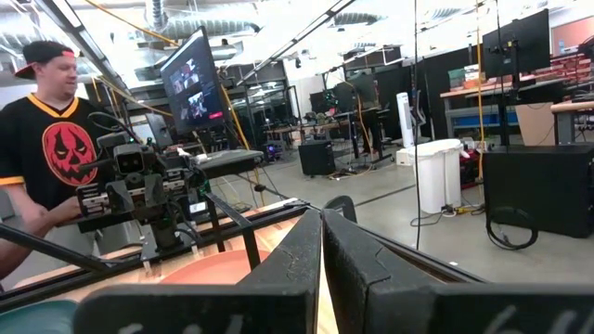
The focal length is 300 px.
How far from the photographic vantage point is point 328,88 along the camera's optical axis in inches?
206.27

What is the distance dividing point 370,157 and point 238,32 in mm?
2783

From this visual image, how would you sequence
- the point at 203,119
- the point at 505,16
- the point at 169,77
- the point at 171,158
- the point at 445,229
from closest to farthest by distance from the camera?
the point at 171,158 → the point at 203,119 → the point at 169,77 → the point at 445,229 → the point at 505,16

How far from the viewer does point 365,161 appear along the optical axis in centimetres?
486.0

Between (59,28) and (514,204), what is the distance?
15.725 ft

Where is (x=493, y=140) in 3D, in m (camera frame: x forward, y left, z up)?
(3.390, -2.251, 0.319)

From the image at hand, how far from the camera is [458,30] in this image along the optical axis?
4.768 meters

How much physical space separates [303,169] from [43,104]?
416.0 centimetres

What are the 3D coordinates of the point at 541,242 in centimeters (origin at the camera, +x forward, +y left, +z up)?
(195.4, -161.7, -48.3)

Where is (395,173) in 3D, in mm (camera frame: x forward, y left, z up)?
(4189, -1408, -60)

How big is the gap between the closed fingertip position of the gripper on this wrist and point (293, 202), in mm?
802

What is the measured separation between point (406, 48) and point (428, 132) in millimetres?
1522

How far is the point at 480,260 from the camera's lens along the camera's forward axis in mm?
1904

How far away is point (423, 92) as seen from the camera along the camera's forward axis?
184.02 inches

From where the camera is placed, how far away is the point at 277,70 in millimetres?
5285

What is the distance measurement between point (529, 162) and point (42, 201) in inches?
102.59

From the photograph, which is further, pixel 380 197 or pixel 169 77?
pixel 380 197

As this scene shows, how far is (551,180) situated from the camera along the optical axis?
1.917 m

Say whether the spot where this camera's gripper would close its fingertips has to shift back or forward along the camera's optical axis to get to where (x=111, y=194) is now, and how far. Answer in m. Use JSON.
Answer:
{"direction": "forward", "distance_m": 0.419}

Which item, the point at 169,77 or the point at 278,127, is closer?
the point at 169,77

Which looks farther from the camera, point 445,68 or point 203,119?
point 445,68

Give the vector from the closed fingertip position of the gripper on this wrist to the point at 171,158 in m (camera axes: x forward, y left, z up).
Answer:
(0.528, 0.270, 0.041)

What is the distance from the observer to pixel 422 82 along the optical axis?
4643 mm

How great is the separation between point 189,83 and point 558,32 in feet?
14.332

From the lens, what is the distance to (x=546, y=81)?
2851mm

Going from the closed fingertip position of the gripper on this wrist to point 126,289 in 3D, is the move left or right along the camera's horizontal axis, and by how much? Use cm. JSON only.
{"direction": "left", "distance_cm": 3.0}

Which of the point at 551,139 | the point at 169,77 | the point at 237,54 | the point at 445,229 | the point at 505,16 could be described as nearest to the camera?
the point at 169,77
